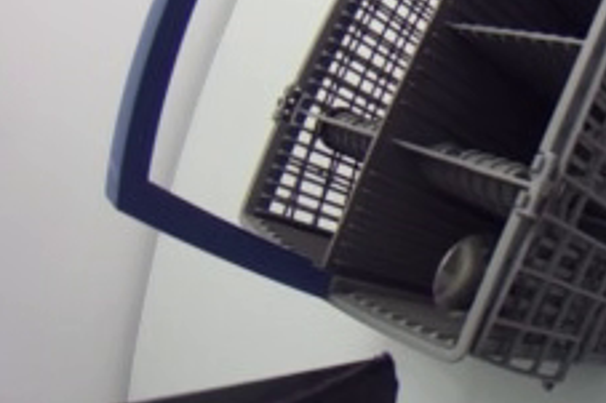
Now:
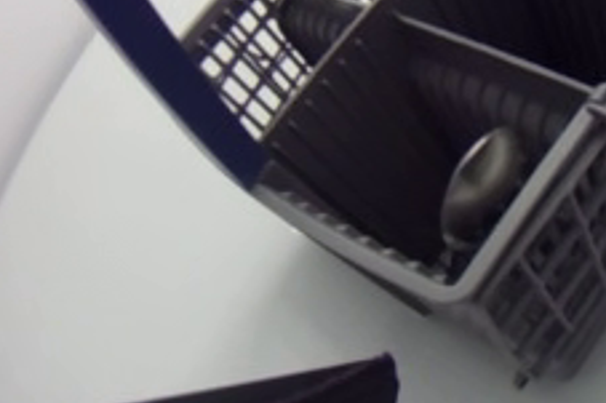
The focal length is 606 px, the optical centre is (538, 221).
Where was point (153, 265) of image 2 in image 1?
[289, 330]
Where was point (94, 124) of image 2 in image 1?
hidden
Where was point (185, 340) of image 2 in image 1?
hidden
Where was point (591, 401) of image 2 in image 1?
out of view
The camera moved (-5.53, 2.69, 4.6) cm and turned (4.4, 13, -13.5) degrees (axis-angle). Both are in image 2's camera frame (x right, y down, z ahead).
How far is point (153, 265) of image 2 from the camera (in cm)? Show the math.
Match in image 1: (289, 330)
Lens distortion: too large to triangulate
Depth by eye: about 29.3 cm
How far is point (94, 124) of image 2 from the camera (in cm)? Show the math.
Match in image 1: hidden, so can't triangulate
Depth by eye: about 36.9 cm
